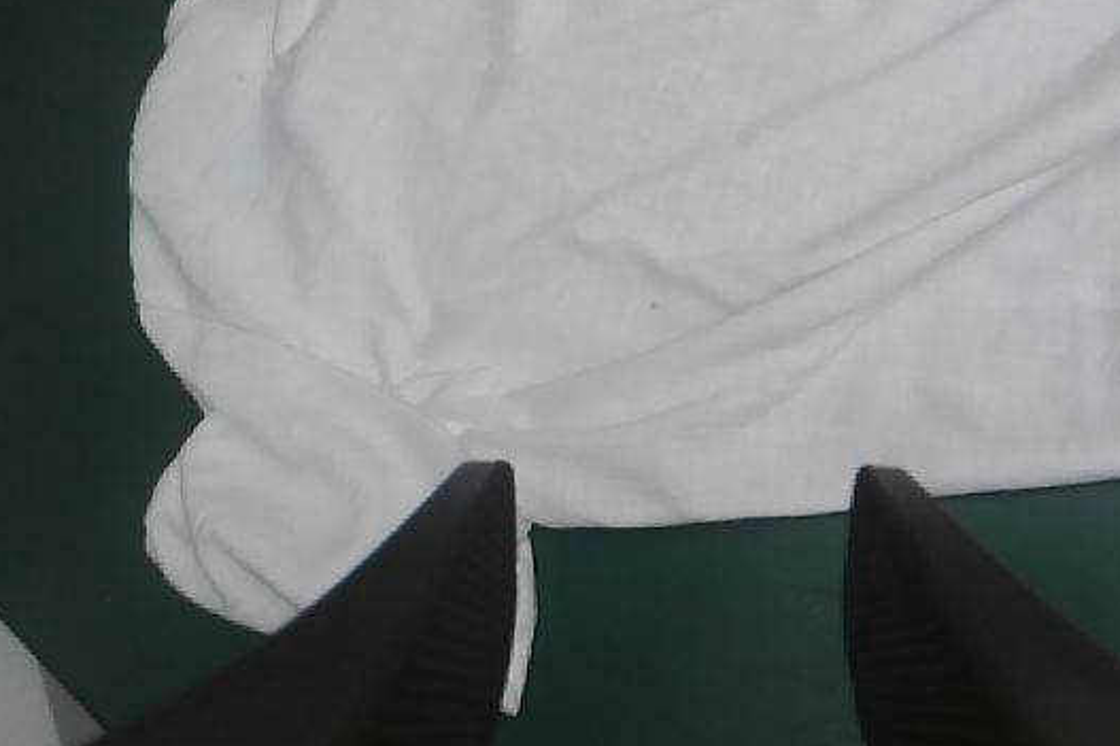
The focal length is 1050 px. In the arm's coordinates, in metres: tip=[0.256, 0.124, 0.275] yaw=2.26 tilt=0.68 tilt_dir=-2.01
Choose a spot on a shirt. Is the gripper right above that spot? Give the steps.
Shirt: pixel (736, 185)
Where the gripper would land: (889, 535)
Offset right in the image ≈ -0.047 m
Offset up in the image ≈ 0.109 m
Image right, in the arm's axes = (cos(yaw), sin(yaw)) = (cos(2.26), sin(2.26)) = (-0.636, 0.772)
Image up, in the arm's axes = (-sin(yaw), cos(yaw)) = (-0.772, -0.636)
Move = offset right × image right + offset up × image up = -0.047 × (-0.636, 0.772) + 0.109 × (-0.772, -0.636) = (-0.054, -0.106) m
Goal = tip + move = (0.256, 0.124) + (-0.054, -0.106) = (0.202, 0.018) m
Distance to move = √((-0.054)² + (-0.106)²) = 0.119 m
Lined up (within 0.02 m)? 0.119 ≥ 0.02, so no
